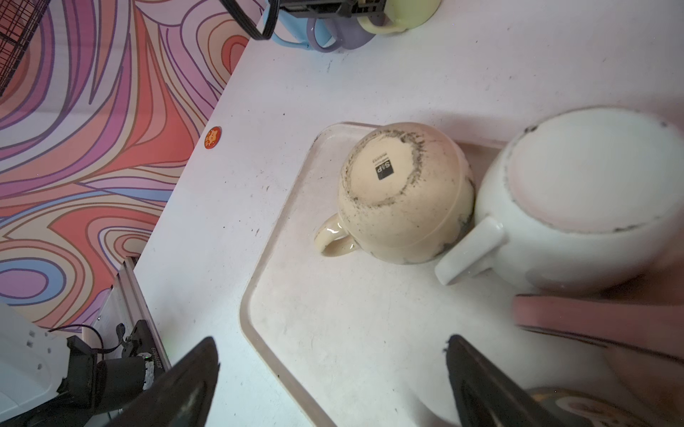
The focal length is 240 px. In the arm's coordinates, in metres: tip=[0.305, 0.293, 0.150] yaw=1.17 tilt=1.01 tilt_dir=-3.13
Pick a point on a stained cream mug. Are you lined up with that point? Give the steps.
Stained cream mug: pixel (399, 191)
Where the gripper would land if lowered vertically: (411, 335)
Error right in the image ≈ 0.027 m, ignoring height (the point only appears left of the landing spot because of the viewpoint)
Error up in the image ≈ 0.077 m
Image right, in the arm's axes = (cos(yaw), sin(yaw)) = (cos(1.17), sin(1.17)) = (0.390, 0.921)
Image up, in the arm's axes = (-sin(yaw), cos(yaw)) = (-0.921, 0.390)
Move = error right · image right + error up · image up = 0.027 · (0.390, 0.921) + 0.077 · (-0.921, 0.390) = (-0.060, 0.055) m
New position = tip + move = (0.305, 0.293) + (-0.060, 0.055) = (0.245, 0.348) m
Length of the move = √((-0.060)² + 0.055²) = 0.081 m
Lined up (within 0.02 m)? 0.081 ≥ 0.02, so no
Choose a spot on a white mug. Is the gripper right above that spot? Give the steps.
White mug: pixel (592, 207)
Where the gripper would land if lowered vertically: (411, 335)
Error right in the image ≈ 0.098 m
Error up in the image ≈ 0.044 m
Image right, in the arm's axes = (cos(yaw), sin(yaw)) = (cos(1.17), sin(1.17)) = (0.390, 0.921)
Image up, in the arm's axes = (-sin(yaw), cos(yaw)) = (-0.921, 0.390)
Move = error right · image right + error up · image up = 0.098 · (0.390, 0.921) + 0.044 · (-0.921, 0.390) = (-0.002, 0.107) m
New position = tip + move = (0.305, 0.293) + (-0.002, 0.107) = (0.303, 0.400) m
Length of the move = √((-0.002)² + 0.107²) = 0.107 m
Lined up (within 0.02 m)? 0.107 ≥ 0.02, so no
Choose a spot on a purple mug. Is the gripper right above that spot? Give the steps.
Purple mug: pixel (345, 33)
Where the gripper would land if lowered vertically: (411, 335)
Error right in the image ≈ -0.028 m
Error up in the image ≈ 0.345 m
Image right, in the arm's axes = (cos(yaw), sin(yaw)) = (cos(1.17), sin(1.17)) = (0.390, 0.921)
Image up, in the arm's axes = (-sin(yaw), cos(yaw)) = (-0.921, 0.390)
Move = error right · image right + error up · image up = -0.028 · (0.390, 0.921) + 0.345 · (-0.921, 0.390) = (-0.329, 0.109) m
New position = tip + move = (0.305, 0.293) + (-0.329, 0.109) = (-0.024, 0.402) m
Length of the move = √((-0.329)² + 0.109²) = 0.347 m
Lined up (within 0.02 m)? 0.347 ≥ 0.02, so no
